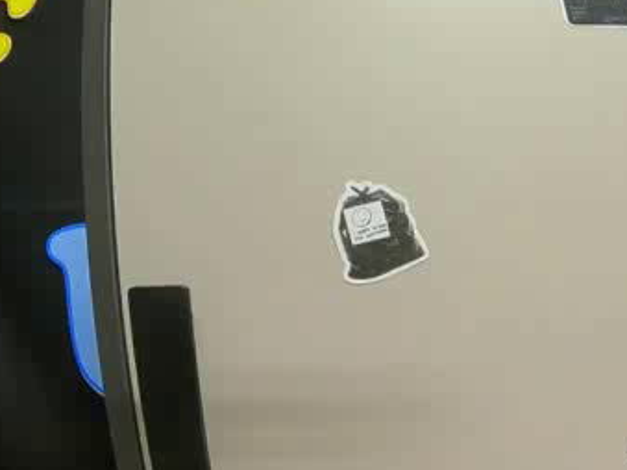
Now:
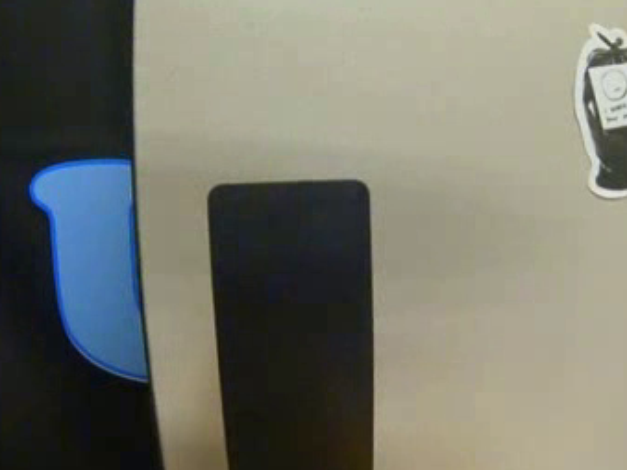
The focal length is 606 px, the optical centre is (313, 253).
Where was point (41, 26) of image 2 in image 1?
[52, 101]
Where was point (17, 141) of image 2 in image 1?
[34, 205]
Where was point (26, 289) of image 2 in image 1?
[46, 332]
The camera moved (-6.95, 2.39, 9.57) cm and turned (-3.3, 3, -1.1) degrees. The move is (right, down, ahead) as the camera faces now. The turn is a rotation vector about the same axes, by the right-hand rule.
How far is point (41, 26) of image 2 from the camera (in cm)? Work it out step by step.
In image 1: (52, 101)
Lens distortion: too large to triangulate
Estimated depth ≈ 60.8 cm
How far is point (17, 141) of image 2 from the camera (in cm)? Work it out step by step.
In image 1: (34, 205)
Lens distortion: too large to triangulate
Estimated depth ≈ 62.9 cm
